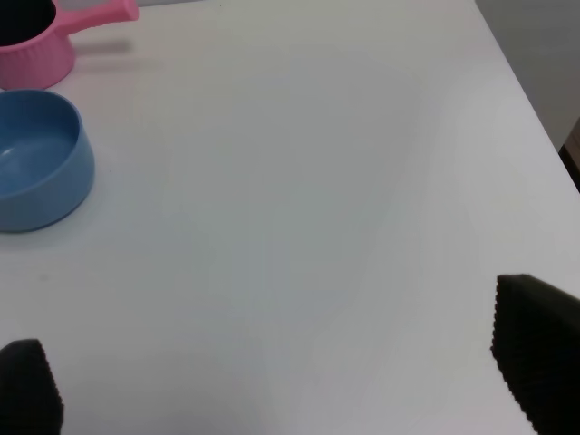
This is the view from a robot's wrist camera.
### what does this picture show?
a mostly empty white tabletop with a blue bowl and a pink pot-like container with a handle at the upper left, and the dark gripper's fingers at the lower edges.

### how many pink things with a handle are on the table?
there's one.

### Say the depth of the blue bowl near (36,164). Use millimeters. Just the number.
469

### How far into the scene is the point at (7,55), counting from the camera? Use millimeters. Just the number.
484

